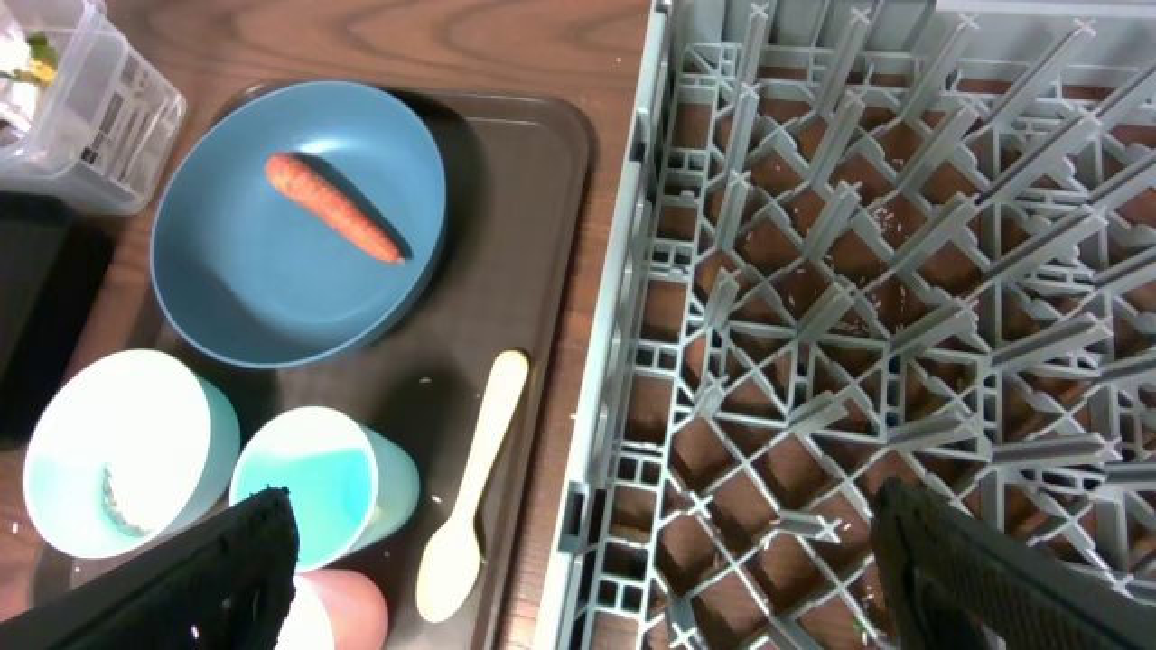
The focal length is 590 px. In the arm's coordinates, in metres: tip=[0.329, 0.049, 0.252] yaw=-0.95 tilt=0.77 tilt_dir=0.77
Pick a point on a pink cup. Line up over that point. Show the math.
Pink cup: pixel (338, 614)
Spot straight below the gripper: (634, 527)
Gap right in the image ~ -0.148 m
Gap up in the image ~ -0.044 m
Image right, in the arm's axes = (cos(yaw), sin(yaw)) = (cos(-0.95), sin(-0.95)) = (0.582, -0.813)
Image up, in the arm's axes = (-sin(yaw), cos(yaw)) = (0.813, 0.582)
Move = gap right * image right + gap up * image up = -0.148 * (0.582, -0.813) + (-0.044) * (0.813, 0.582) = (-0.122, 0.095) m
Goal = tip + move = (0.329, 0.049) + (-0.122, 0.095) = (0.207, 0.144) m
Length of the move = sqrt((-0.122)**2 + 0.095**2) = 0.155 m
Lined up before moving (within 0.02 m)? 0.155 >= 0.02, so no
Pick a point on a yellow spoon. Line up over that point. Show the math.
Yellow spoon: pixel (452, 558)
Spot straight below the gripper: (634, 527)
Gap right in the image ~ -0.105 m
Gap up in the image ~ -0.018 m
Image right, in the arm's axes = (cos(yaw), sin(yaw)) = (cos(-0.95), sin(-0.95)) = (0.582, -0.813)
Image up, in the arm's axes = (-sin(yaw), cos(yaw)) = (0.813, 0.582)
Move = gap right * image right + gap up * image up = -0.105 * (0.582, -0.813) + (-0.018) * (0.813, 0.582) = (-0.076, 0.075) m
Goal = tip + move = (0.329, 0.049) + (-0.076, 0.075) = (0.253, 0.124) m
Length of the move = sqrt((-0.076)**2 + 0.075**2) = 0.107 m
Lined up before moving (within 0.02 m)? 0.107 >= 0.02, so no
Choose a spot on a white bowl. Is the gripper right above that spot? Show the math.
White bowl: pixel (134, 445)
Spot straight below the gripper: (634, 527)
Gap right in the image ~ -0.330 m
Gap up in the image ~ 0.047 m
Image right, in the arm's axes = (cos(yaw), sin(yaw)) = (cos(-0.95), sin(-0.95)) = (0.582, -0.813)
Image up, in the arm's axes = (-sin(yaw), cos(yaw)) = (0.813, 0.582)
Move = gap right * image right + gap up * image up = -0.330 * (0.582, -0.813) + 0.047 * (0.813, 0.582) = (-0.154, 0.296) m
Goal = tip + move = (0.329, 0.049) + (-0.154, 0.296) = (0.175, 0.345) m
Length of the move = sqrt((-0.154)**2 + 0.296**2) = 0.334 m
Lined up (within 0.02 m)? 0.334 >= 0.02, so no
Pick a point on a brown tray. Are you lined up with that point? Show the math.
Brown tray: pixel (407, 385)
Spot straight below the gripper: (634, 527)
Gap right in the image ~ -0.145 m
Gap up in the image ~ 0.085 m
Image right, in the arm's axes = (cos(yaw), sin(yaw)) = (cos(-0.95), sin(-0.95)) = (0.582, -0.813)
Image up, in the arm's axes = (-sin(yaw), cos(yaw)) = (0.813, 0.582)
Move = gap right * image right + gap up * image up = -0.145 * (0.582, -0.813) + 0.085 * (0.813, 0.582) = (-0.015, 0.167) m
Goal = tip + move = (0.329, 0.049) + (-0.015, 0.167) = (0.314, 0.216) m
Length of the move = sqrt((-0.015)**2 + 0.167**2) = 0.168 m
Lined up (within 0.02 m)? 0.168 >= 0.02, so no
